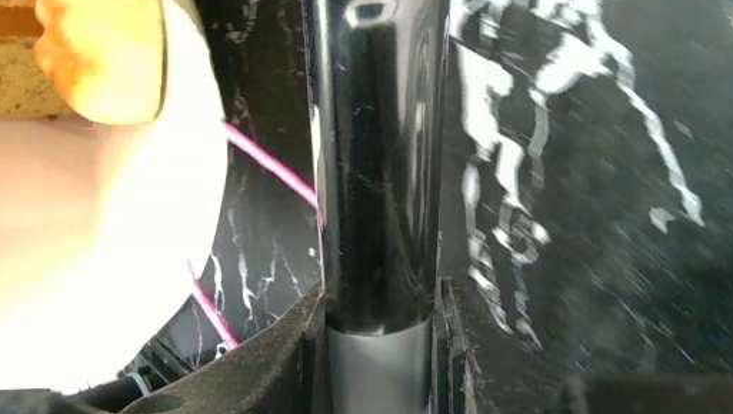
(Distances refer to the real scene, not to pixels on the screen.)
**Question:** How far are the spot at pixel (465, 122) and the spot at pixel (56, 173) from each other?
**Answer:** 22.7cm

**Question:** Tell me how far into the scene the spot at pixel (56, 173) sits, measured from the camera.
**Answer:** 31.7cm

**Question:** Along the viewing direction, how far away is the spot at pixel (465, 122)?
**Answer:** 17.9cm

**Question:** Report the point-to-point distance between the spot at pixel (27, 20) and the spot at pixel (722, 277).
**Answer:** 28.3cm

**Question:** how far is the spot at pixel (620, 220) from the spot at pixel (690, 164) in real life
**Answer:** 2.2cm

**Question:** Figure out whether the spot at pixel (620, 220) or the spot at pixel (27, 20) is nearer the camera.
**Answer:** the spot at pixel (620, 220)

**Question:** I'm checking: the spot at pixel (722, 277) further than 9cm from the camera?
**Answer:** yep

